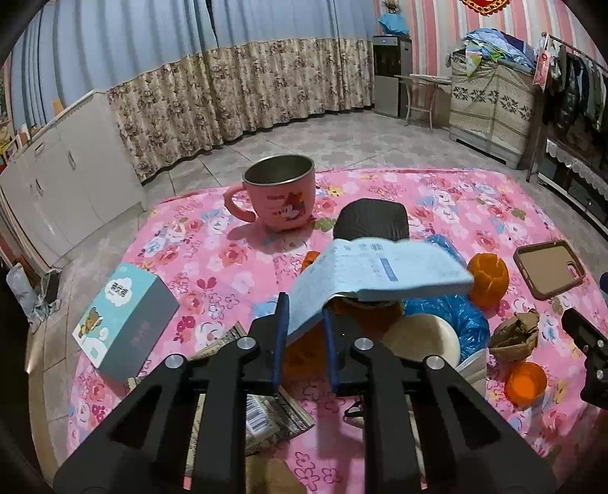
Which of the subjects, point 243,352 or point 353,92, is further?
point 353,92

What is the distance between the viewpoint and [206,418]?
1.67 inches

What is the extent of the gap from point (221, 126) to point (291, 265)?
2114mm

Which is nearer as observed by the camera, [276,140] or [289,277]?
[289,277]

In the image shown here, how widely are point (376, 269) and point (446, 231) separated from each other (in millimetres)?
191

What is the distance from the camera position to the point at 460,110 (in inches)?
58.23

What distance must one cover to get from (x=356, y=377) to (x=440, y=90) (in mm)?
2713

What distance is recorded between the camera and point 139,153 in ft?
4.979

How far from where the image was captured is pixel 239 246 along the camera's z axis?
26.4 cm

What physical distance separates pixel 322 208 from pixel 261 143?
6.046ft

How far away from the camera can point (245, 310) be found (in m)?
0.202

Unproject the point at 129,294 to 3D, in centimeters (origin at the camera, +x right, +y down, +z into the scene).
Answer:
(-15.8, 4.7, 16.6)

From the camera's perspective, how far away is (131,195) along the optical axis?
128.3 centimetres

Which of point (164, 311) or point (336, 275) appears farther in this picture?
point (164, 311)

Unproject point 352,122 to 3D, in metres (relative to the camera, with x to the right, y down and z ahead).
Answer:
(0.494, -1.229, 2.160)

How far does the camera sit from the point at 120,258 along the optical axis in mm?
1000

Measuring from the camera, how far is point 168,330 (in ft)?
0.620
